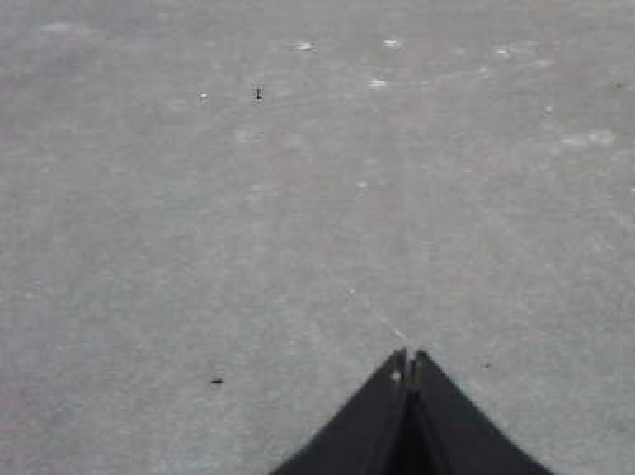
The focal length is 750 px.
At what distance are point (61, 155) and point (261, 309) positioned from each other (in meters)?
0.177

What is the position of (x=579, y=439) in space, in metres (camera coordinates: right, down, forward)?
(0.088, 0.069, 0.246)

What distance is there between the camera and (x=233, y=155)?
417mm

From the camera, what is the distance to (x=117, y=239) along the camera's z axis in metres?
0.358

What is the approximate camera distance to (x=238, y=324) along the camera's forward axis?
306 mm

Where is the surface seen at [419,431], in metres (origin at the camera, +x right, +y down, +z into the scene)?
(0.014, 0.027, 0.105)

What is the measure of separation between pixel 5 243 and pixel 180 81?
0.180m

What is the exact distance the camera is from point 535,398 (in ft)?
0.860

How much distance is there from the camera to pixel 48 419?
273mm

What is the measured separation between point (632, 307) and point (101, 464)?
20.8 cm

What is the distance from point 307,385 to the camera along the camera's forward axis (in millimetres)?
276

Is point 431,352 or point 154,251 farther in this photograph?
point 154,251

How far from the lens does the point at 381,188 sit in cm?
38.2

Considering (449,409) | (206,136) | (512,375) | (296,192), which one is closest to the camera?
(449,409)

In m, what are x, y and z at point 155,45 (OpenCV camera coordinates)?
(-0.114, -0.137, 0.551)

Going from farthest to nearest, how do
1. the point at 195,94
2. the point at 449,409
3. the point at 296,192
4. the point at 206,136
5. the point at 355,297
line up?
the point at 195,94, the point at 206,136, the point at 296,192, the point at 355,297, the point at 449,409

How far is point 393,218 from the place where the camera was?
359mm

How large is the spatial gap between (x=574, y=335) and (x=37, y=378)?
20.2 centimetres

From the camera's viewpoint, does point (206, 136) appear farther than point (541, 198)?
Yes

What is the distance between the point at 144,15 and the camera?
0.601 m

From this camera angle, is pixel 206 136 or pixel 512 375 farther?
pixel 206 136

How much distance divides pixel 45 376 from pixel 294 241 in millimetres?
117

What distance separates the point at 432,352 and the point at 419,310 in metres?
0.025
